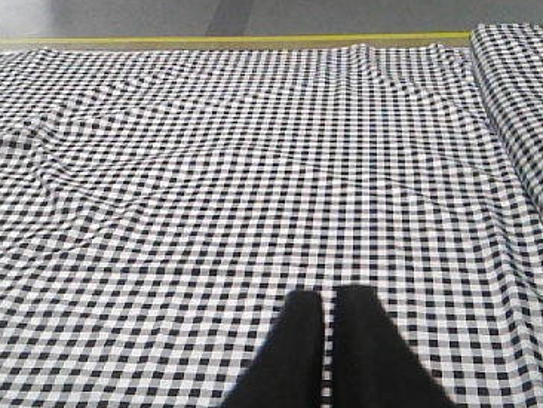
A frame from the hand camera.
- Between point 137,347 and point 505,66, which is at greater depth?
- point 505,66
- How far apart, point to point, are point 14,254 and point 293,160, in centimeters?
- approx. 39.1cm
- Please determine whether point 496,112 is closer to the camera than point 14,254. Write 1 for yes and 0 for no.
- 0
